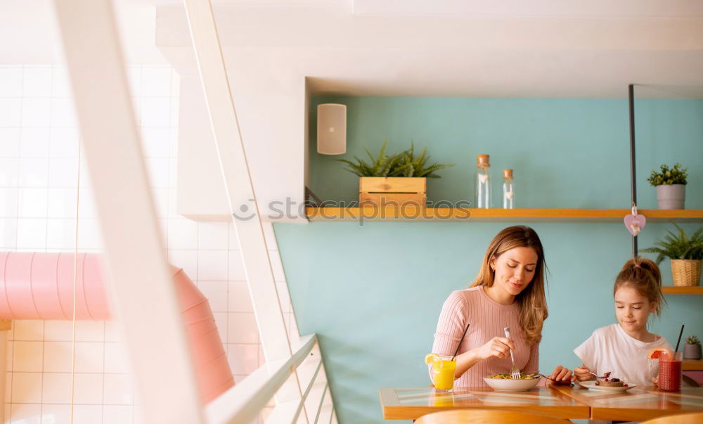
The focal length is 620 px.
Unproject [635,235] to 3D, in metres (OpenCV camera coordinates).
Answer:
(1.40, 0.12, 3.03)

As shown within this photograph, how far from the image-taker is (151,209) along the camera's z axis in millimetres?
717

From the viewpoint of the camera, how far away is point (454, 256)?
10.7ft

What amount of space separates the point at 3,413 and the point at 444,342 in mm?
2515

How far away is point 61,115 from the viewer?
333 centimetres

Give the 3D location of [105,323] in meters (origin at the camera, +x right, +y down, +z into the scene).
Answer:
(-1.29, 0.58, 3.22)

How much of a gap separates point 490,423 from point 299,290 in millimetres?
1995

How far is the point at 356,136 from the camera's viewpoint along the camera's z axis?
3.31m

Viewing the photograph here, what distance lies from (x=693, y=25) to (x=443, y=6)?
110 centimetres

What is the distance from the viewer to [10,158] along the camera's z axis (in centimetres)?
332

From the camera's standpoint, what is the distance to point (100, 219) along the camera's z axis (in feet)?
2.30

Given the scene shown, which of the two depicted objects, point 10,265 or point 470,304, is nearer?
point 470,304

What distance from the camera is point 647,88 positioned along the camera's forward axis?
124 inches

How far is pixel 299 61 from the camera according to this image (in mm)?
2783

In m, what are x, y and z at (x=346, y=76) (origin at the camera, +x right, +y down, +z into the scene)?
(-0.02, -0.66, 2.99)

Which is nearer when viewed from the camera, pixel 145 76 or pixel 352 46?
pixel 352 46

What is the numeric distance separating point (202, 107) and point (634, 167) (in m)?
2.16

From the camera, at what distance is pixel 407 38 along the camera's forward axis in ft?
8.71

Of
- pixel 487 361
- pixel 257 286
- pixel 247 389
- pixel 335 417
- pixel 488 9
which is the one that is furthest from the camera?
pixel 335 417

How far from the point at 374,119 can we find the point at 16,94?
76.5 inches

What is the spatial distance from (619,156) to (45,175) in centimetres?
307

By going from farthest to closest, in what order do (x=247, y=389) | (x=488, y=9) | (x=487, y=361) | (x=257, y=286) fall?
1. (x=488, y=9)
2. (x=487, y=361)
3. (x=257, y=286)
4. (x=247, y=389)

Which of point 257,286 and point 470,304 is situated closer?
point 257,286
